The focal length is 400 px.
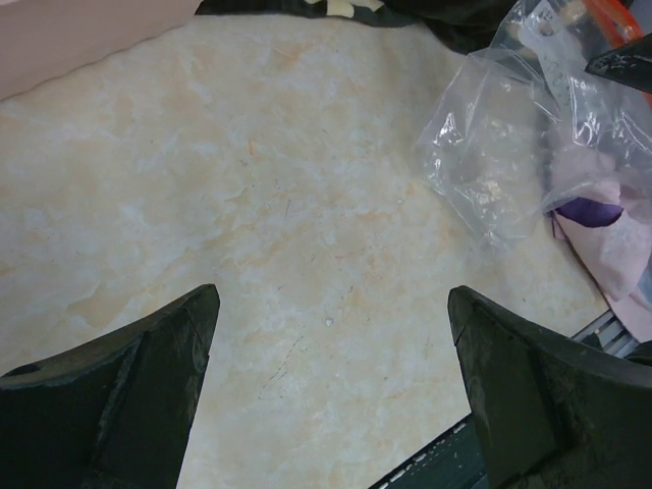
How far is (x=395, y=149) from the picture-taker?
1.604 feet

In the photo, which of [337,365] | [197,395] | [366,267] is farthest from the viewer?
[366,267]

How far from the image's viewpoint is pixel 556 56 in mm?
400

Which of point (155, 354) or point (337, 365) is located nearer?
point (155, 354)

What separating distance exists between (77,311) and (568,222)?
64.5 cm

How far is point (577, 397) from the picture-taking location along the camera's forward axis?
71mm

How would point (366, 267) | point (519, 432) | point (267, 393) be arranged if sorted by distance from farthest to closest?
1. point (366, 267)
2. point (267, 393)
3. point (519, 432)

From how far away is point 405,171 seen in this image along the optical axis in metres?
0.490

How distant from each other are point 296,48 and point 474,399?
42.4cm

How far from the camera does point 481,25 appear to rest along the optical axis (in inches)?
21.25

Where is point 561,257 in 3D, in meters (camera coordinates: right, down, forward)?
(0.365, 0.019, 0.625)

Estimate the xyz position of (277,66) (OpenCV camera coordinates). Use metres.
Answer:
(-0.057, -0.191, 0.424)

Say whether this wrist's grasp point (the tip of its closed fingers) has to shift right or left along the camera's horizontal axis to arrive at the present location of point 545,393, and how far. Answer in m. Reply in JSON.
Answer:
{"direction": "right", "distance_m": 0.043}

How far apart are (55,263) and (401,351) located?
1.090 ft

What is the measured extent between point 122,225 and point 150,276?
0.047m

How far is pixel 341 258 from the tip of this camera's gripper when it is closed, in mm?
270

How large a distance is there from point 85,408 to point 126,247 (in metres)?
0.275

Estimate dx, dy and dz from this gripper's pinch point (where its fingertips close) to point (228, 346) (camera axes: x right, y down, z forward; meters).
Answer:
(-0.090, 0.069, 0.194)

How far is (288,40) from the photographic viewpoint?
43.8 centimetres

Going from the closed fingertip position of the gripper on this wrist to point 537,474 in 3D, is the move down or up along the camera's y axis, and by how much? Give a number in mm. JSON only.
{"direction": "down", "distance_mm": 31}

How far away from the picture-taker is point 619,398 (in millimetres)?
60

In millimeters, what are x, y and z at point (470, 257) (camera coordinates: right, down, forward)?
(181, 16, 518)

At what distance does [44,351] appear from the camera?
27.9 cm

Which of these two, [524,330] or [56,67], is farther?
[56,67]

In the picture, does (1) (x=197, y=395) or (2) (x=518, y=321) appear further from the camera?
(1) (x=197, y=395)

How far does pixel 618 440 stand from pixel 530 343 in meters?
0.030

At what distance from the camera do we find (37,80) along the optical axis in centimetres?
29.6
